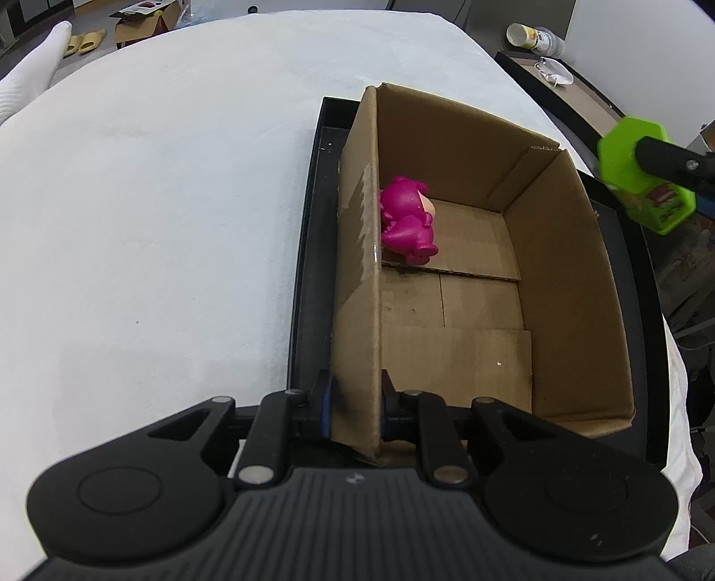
### Which is closer: pixel <161, 191>, pixel <317, 57>?
Pixel <161, 191>.

### how far is it pixel <405, 132> to pixel <161, 191>
About 19.7 cm.

### Tell me the distance from the camera to pixel <630, 226>.
About 33.0 cm.

### Pixel <405, 132> is how far from the camera?
About 20.1 cm.

### What is the distance between pixel <630, 226> and pixel <156, 402>, measured point to point?
About 54.8 cm.

### Compute the depth of pixel <488, 115> in camera coordinates.
About 18.4 cm.

